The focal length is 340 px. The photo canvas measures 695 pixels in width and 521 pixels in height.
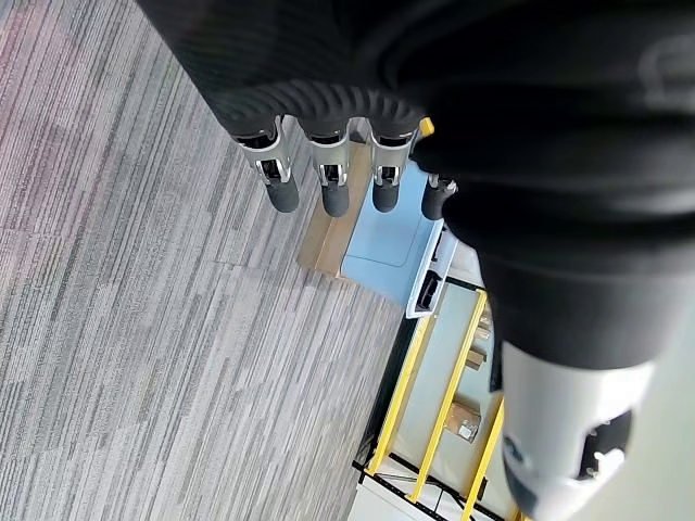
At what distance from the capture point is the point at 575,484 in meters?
0.065

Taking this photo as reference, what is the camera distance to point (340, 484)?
200.8cm

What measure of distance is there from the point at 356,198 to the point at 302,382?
2.261 ft

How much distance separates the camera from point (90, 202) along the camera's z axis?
0.480 meters

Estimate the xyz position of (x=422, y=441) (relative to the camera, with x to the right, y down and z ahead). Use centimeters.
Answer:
(43.1, 104.1, 216.1)

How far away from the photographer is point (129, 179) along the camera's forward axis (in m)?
0.513

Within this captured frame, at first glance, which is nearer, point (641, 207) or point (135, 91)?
point (641, 207)

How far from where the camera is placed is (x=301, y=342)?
111.6 centimetres

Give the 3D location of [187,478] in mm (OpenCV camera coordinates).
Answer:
(-422, 500, 843)

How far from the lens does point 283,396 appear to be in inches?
44.40

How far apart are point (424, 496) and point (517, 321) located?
7.910 ft

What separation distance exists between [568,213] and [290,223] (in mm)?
864

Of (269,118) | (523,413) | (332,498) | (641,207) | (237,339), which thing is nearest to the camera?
(641,207)

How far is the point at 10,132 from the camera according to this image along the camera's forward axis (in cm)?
38.5

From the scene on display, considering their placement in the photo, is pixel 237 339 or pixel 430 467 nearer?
pixel 237 339

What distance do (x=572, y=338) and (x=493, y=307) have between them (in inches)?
0.60

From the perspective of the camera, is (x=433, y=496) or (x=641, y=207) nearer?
(x=641, y=207)

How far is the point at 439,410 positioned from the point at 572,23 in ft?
7.643

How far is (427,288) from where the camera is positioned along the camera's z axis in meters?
1.002

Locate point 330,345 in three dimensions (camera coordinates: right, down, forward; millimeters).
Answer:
(-100, 265, 1335)

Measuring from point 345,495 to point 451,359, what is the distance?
3.716 feet

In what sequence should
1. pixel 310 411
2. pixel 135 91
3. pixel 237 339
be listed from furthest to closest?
pixel 310 411 > pixel 237 339 > pixel 135 91

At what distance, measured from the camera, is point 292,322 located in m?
1.033
